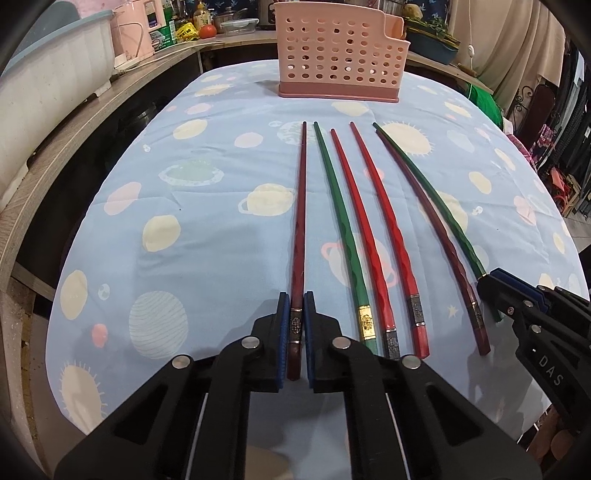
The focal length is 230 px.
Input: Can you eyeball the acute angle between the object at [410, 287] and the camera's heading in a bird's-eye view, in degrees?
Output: ~7 degrees
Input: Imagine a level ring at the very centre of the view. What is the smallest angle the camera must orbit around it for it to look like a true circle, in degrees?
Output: ~31 degrees
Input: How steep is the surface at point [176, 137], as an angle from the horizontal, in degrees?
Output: ~0 degrees
